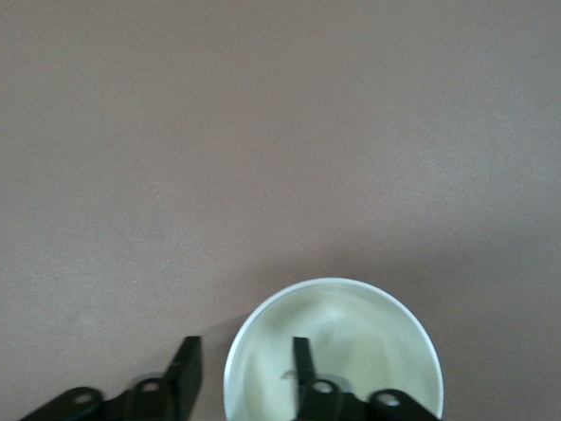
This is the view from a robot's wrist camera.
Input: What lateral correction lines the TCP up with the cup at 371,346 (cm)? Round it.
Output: About 6 centimetres to the right.
